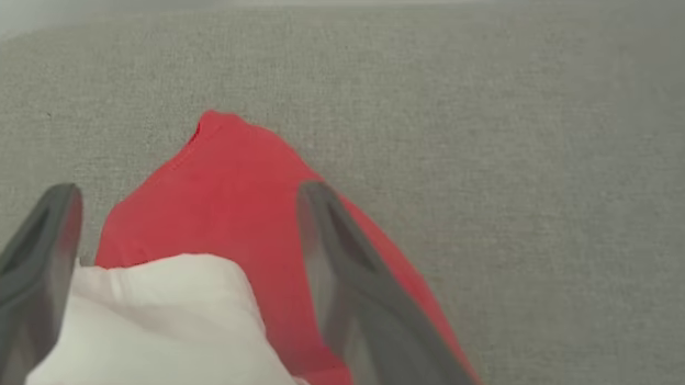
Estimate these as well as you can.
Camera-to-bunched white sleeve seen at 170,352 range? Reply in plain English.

The range from the camera to the bunched white sleeve seen at 170,352 is 170mm.

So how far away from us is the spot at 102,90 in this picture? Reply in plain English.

In this image, the depth of the spot at 102,90 is roughly 317mm.

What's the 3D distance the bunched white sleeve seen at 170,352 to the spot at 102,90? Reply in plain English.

The direct distance between the bunched white sleeve seen at 170,352 and the spot at 102,90 works out to 212mm.

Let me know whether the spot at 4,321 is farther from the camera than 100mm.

No

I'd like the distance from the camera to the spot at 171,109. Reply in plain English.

The scene depth at the spot at 171,109 is 308mm.

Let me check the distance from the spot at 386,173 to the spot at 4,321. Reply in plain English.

Between the spot at 386,173 and the spot at 4,321, the distance is 237mm.

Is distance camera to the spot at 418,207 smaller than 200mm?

No

